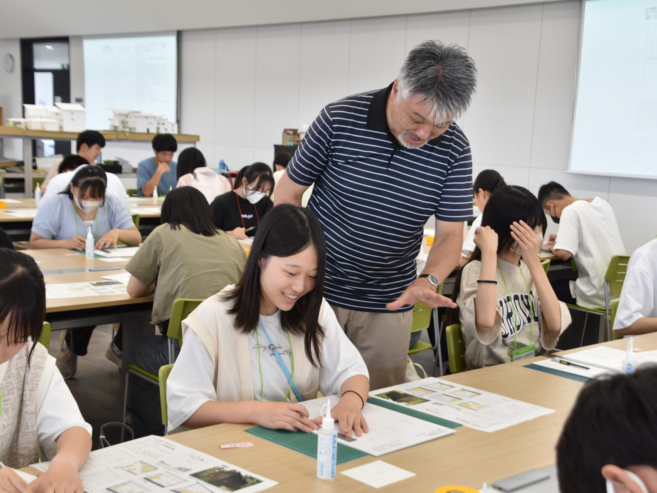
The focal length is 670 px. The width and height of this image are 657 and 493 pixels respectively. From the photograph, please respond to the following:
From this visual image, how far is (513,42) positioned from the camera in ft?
21.3

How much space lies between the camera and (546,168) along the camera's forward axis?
6.35 metres

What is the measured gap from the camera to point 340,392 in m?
1.80

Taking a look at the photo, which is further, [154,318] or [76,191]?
[76,191]

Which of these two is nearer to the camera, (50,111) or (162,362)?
(162,362)

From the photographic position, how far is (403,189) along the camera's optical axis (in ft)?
6.60

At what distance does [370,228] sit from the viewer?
79.2 inches

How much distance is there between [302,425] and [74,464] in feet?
1.61

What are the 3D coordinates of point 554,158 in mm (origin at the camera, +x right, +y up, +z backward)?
(2147, 835, -6287)

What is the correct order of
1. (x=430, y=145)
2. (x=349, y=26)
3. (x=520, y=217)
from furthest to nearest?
(x=349, y=26), (x=520, y=217), (x=430, y=145)

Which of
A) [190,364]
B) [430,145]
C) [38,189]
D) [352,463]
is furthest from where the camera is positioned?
[38,189]

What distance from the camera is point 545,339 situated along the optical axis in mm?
2533

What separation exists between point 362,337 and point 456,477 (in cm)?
80

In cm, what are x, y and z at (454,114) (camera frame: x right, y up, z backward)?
(34, 36, -182)

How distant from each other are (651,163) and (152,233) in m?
4.44

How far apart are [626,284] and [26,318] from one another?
8.29 ft

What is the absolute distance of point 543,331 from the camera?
2.53m

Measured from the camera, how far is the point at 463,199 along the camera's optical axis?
2.10 m

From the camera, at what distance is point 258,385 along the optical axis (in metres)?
1.76

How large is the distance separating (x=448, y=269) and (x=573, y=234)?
8.75ft

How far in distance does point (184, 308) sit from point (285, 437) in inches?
47.9

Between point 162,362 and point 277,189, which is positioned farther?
point 162,362

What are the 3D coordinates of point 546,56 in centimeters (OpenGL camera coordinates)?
(206, 179, -627)
